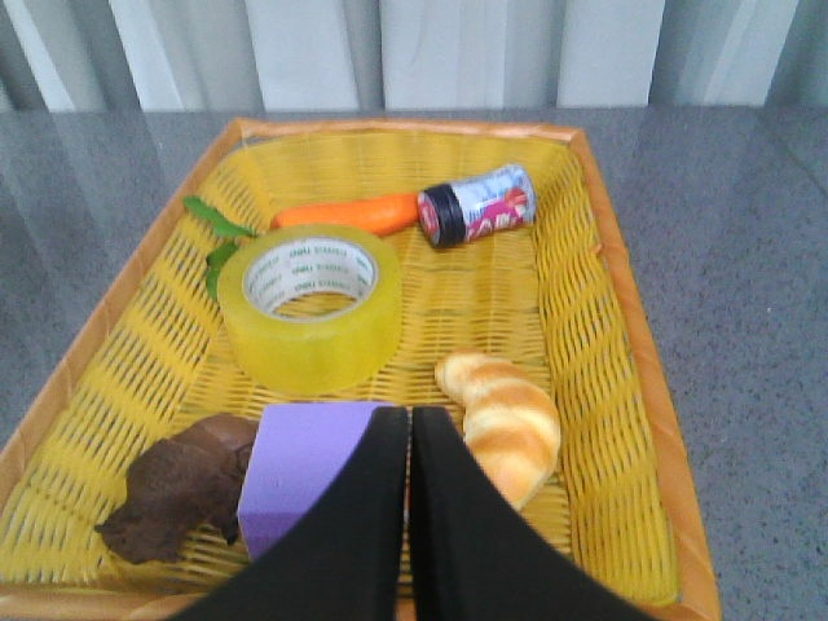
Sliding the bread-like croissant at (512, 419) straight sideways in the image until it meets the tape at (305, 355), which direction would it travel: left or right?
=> Left.
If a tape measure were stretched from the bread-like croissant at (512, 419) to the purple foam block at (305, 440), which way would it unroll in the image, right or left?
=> Left.
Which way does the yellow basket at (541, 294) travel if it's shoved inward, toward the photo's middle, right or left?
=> Left.
